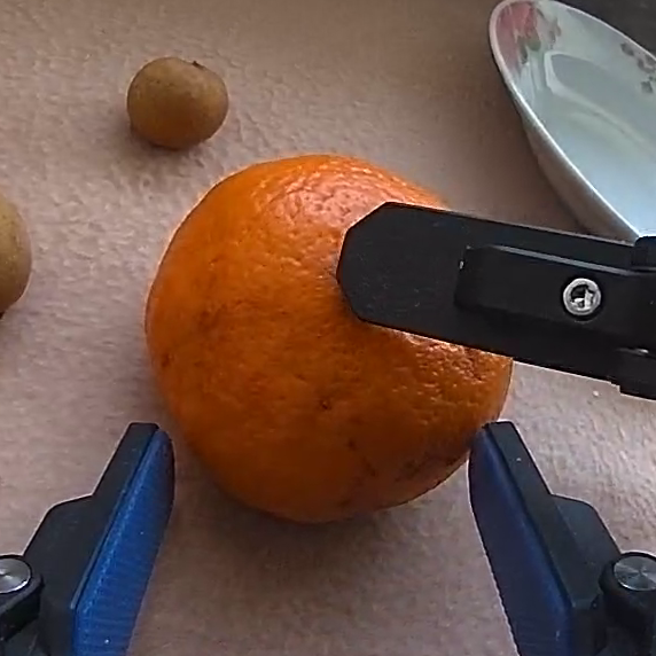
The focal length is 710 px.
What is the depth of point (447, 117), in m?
0.257
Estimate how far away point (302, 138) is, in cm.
21.3
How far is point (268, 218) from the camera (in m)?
0.117
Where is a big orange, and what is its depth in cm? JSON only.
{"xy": [313, 413], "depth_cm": 10.9}
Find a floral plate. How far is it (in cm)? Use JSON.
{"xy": [632, 149], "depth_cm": 30.7}
